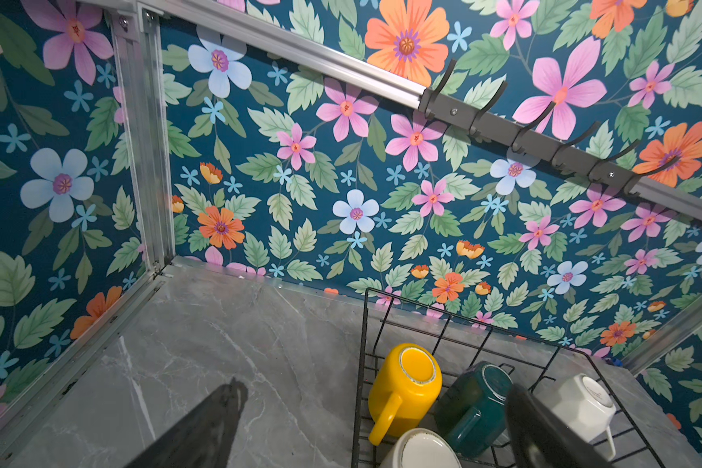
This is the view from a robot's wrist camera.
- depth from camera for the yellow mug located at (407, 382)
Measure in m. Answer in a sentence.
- The yellow mug located at (407, 382) is at a depth of 0.338m.
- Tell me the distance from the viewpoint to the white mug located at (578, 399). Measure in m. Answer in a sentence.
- Relative to the camera, the white mug located at (578, 399) sits at a depth of 0.398m.
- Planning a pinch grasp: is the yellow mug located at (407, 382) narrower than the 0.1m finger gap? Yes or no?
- yes
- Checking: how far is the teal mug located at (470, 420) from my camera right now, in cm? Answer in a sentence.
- The z-distance from the camera to the teal mug located at (470, 420) is 34.5cm.
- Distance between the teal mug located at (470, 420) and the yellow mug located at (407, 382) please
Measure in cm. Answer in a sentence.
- The Euclidean distance from the teal mug located at (470, 420) to the yellow mug located at (407, 382) measures 9.4cm.
